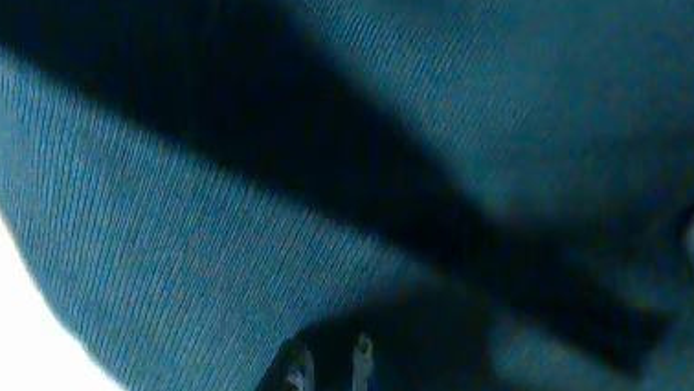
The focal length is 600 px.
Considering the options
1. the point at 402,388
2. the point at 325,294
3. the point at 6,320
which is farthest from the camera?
the point at 6,320

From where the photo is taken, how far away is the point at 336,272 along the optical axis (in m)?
0.102

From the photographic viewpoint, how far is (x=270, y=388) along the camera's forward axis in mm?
78

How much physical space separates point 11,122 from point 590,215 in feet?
0.386

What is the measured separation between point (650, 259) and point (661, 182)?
1.9cm

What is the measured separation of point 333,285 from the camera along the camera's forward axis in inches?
4.02

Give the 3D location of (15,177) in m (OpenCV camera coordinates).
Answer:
(-0.059, -0.003, 0.105)

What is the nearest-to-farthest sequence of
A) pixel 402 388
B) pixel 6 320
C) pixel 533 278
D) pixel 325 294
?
pixel 402 388 < pixel 325 294 < pixel 533 278 < pixel 6 320

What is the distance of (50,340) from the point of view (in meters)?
0.252

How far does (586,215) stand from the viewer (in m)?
0.134

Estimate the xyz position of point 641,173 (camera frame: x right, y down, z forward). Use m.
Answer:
(0.063, -0.005, 0.129)

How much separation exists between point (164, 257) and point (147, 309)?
0.44 inches

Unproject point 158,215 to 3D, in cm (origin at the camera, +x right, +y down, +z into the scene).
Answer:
(-3.2, 0.3, 10.0)

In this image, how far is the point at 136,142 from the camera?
97mm

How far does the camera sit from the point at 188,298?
10.4cm

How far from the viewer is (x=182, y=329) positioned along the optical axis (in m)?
0.106

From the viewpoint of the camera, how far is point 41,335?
0.832ft

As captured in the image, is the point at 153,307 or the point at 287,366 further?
the point at 153,307

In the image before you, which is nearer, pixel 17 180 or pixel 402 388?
pixel 402 388

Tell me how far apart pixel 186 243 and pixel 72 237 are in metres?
0.022

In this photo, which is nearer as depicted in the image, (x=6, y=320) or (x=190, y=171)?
(x=190, y=171)

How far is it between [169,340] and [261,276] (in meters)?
0.022
